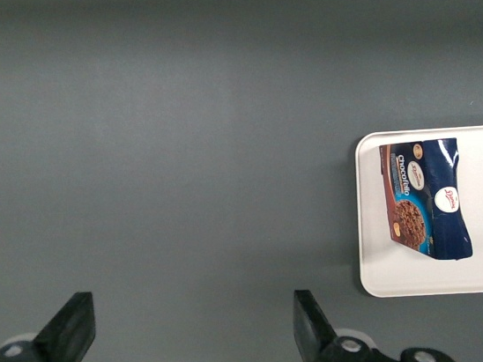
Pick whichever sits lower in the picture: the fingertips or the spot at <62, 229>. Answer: the fingertips
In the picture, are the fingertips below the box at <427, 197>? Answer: yes
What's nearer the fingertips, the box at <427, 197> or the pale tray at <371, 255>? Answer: the box
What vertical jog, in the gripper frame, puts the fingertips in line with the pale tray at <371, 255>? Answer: 10.9 cm down
